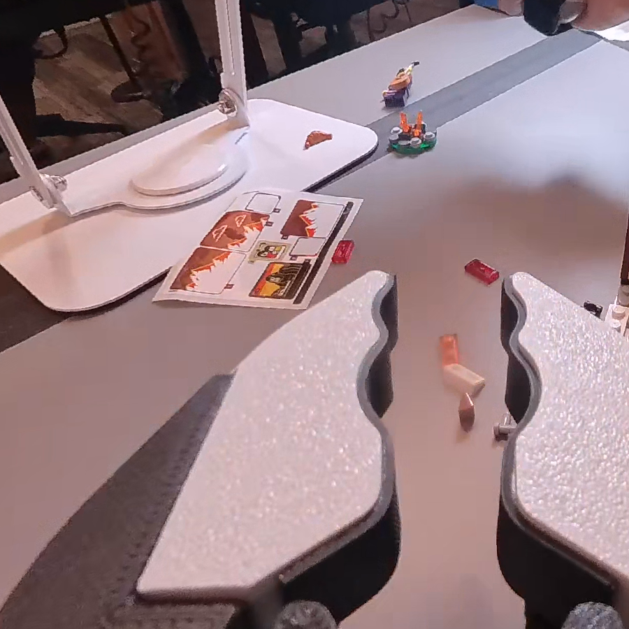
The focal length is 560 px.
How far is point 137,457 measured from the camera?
87 mm

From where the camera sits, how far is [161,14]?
1.857 metres

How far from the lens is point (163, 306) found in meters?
0.308

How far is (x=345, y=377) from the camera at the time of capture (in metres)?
0.095

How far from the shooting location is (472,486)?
0.603 ft

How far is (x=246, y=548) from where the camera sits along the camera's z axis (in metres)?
0.070

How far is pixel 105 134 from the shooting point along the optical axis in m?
2.623

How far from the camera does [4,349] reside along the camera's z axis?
31.2cm

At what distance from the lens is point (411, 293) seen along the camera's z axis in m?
0.266
